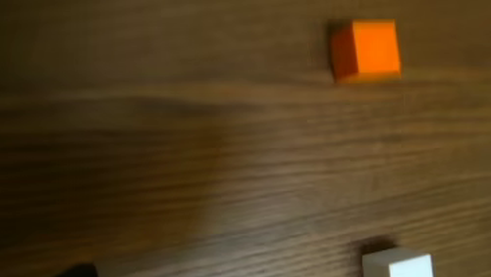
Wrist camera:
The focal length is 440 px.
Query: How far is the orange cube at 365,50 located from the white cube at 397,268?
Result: About 4.3 in
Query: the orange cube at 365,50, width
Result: About 1.4 in
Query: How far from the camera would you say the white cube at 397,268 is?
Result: About 8.5 in
